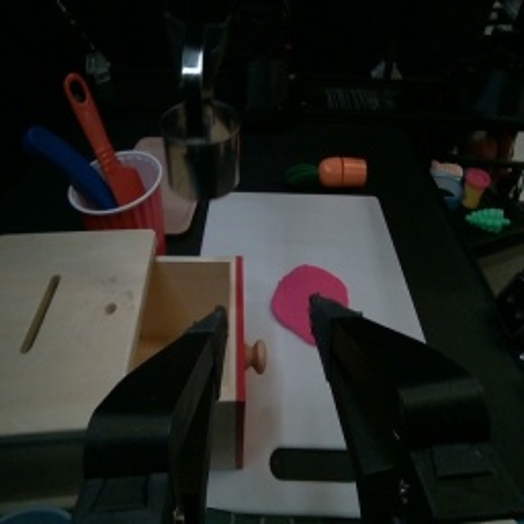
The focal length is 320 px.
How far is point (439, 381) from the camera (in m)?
0.07
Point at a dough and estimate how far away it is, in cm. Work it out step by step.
Pixel: (289, 303)
Edges: (285, 326), (330, 273)
Size in the image = √((330 - 285)² + (326 - 273)²) = 70 px
Physical size ≈ 8.4 cm
Distance from the camera = focal length × physical size / size in the image = 320 × 8.4 / 70 = 38.4 cm
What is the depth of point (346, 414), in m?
0.11
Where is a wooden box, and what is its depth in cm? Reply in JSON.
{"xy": [78, 312], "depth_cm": 23.3}
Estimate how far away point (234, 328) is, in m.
0.24
